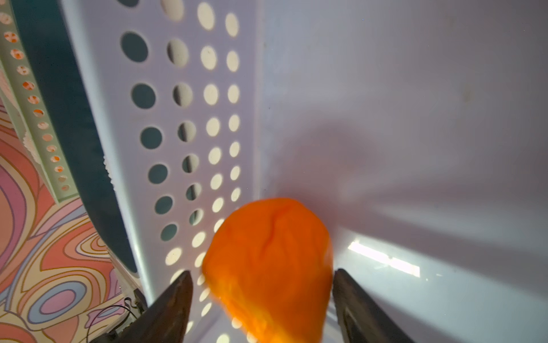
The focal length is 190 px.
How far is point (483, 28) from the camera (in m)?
0.06
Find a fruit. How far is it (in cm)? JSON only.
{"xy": [267, 267], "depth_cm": 7.7}
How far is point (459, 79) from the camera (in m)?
0.07
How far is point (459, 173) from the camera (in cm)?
7.5
